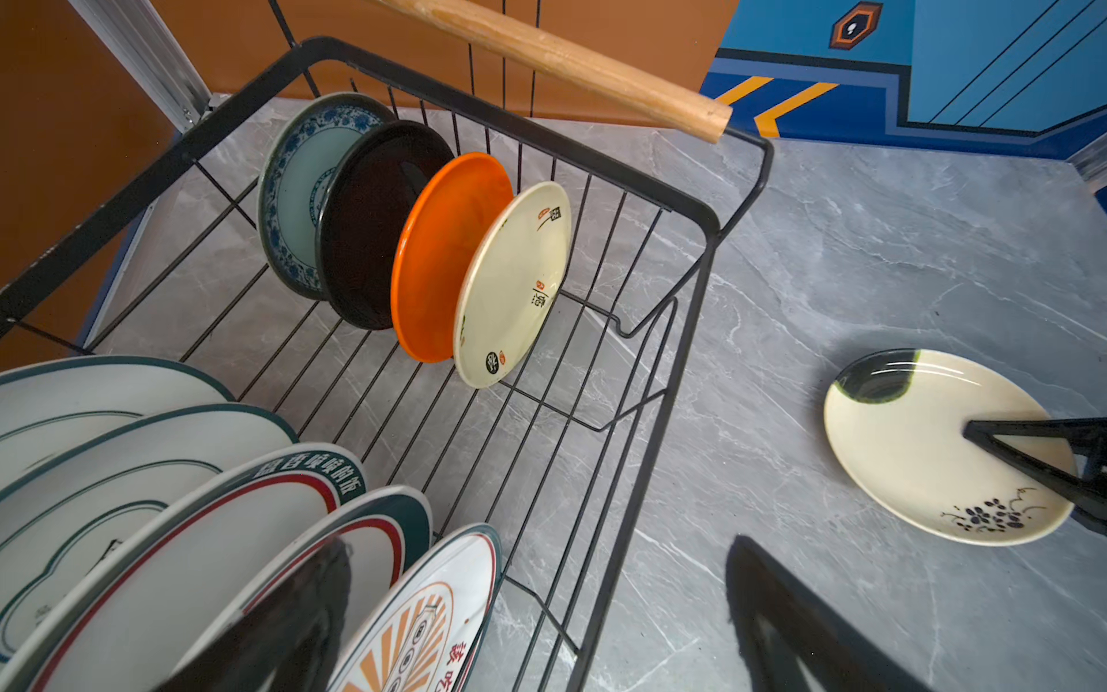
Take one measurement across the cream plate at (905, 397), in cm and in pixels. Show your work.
Real size ≈ 14.1 cm
Edges: (911, 523), (992, 371)
Size in the image = √((992 − 911)² + (523 − 371)²) = 172 px
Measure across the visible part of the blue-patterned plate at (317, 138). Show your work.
Real size ≈ 13.2 cm
Edges: (276, 274), (349, 92)
Size in the image = √((349 − 276)² + (274 − 92)²) = 196 px
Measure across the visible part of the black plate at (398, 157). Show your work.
Real size ≈ 13.6 cm
Edges: (339, 314), (410, 121)
Size in the image = √((410 − 339)² + (314 − 121)²) = 206 px
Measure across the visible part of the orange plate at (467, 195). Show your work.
Real size ≈ 13.6 cm
Edges: (405, 350), (481, 153)
Size in the image = √((481 − 405)² + (350 − 153)²) = 211 px
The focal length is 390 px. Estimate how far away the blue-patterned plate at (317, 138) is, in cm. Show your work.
Distance = focal length × real size ÷ size in the image = 390 × 13.2 ÷ 196 = 26.3 cm
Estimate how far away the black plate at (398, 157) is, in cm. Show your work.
Distance = focal length × real size ÷ size in the image = 390 × 13.6 ÷ 206 = 25.7 cm
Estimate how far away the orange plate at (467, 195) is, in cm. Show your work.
Distance = focal length × real size ÷ size in the image = 390 × 13.6 ÷ 211 = 25.1 cm
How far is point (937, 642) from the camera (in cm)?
30.0
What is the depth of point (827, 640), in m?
0.06
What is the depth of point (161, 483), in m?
0.21
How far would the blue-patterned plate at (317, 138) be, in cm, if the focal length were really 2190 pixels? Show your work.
Distance = focal length × real size ÷ size in the image = 2190 × 13.2 ÷ 196 = 147.5 cm
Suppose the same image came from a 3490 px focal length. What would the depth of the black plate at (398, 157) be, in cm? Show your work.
Distance = focal length × real size ÷ size in the image = 3490 × 13.6 ÷ 206 = 230.4 cm
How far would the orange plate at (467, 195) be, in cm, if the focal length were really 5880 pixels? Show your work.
Distance = focal length × real size ÷ size in the image = 5880 × 13.6 ÷ 211 = 379.0 cm
